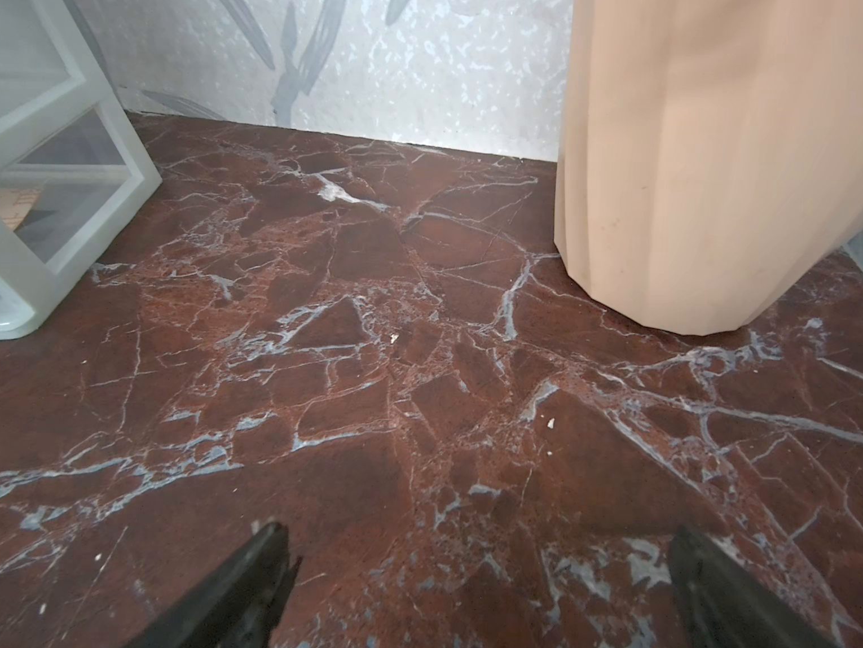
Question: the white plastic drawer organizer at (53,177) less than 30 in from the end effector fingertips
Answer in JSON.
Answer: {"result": true}

